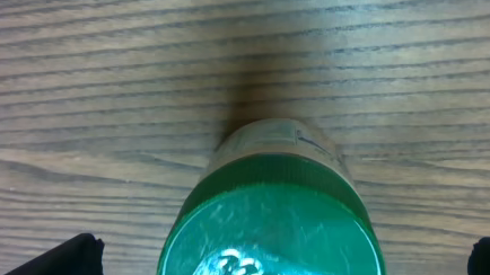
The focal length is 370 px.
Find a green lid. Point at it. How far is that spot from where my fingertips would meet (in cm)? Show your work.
Where the fingertips would meet: at (294, 255), depth: about 9.5 cm
Green lid: at (270, 262), depth: about 9.8 cm
Forward = object depth - fingertip depth = 9.8 - 9.5 = 0.3 cm
Right of the fingertips: about -0.7 cm
Down from the fingertips: about 0.3 cm
Straight-line distance = sqrt(forward^2 + right^2 + down^2) = sqrt(0.3^2 + (-0.7)^2 + 0.3^2) = 0.8 cm
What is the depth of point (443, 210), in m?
0.190
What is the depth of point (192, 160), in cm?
18.1
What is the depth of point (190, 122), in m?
0.177
